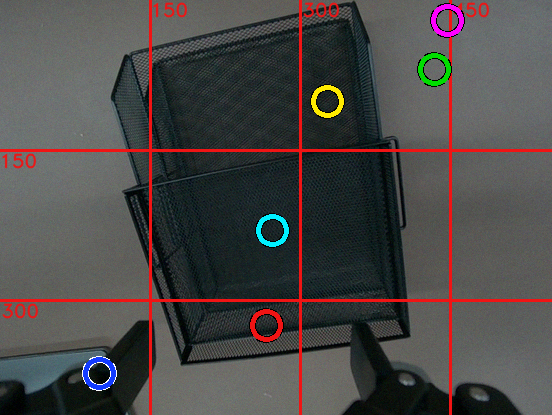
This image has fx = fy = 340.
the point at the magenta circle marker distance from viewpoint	15 in
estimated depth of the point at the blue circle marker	4 in
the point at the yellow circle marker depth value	17 in
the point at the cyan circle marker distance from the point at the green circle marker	11 in
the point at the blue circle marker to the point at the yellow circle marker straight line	15 in
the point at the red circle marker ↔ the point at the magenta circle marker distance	16 in
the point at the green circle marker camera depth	16 in
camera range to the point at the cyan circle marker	18 in
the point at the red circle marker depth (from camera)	15 in
